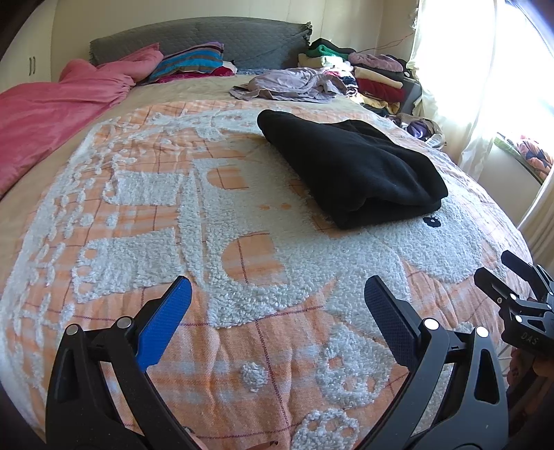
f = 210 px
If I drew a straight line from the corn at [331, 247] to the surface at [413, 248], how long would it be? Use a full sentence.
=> I'd need a view that shows the corn, and this one doesn't.
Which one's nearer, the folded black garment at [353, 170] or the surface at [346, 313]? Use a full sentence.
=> Between the folded black garment at [353, 170] and the surface at [346, 313], the one that comes first in depth is the surface at [346, 313].
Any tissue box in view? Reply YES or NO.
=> NO
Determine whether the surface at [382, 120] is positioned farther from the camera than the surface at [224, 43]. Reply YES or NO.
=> NO
